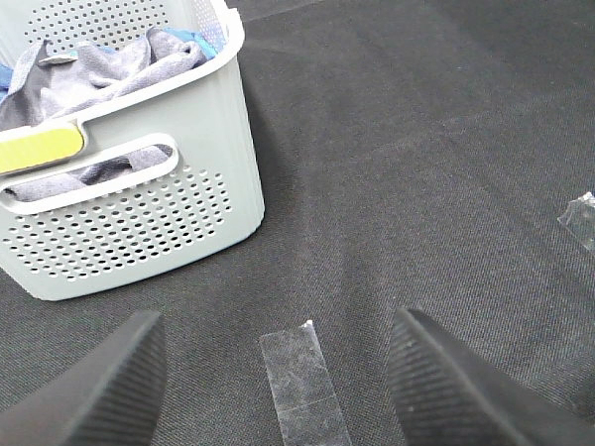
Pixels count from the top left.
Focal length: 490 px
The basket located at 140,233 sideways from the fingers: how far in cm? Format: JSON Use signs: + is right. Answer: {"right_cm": -10.5}
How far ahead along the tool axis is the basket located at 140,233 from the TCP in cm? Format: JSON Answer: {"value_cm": 26.3}
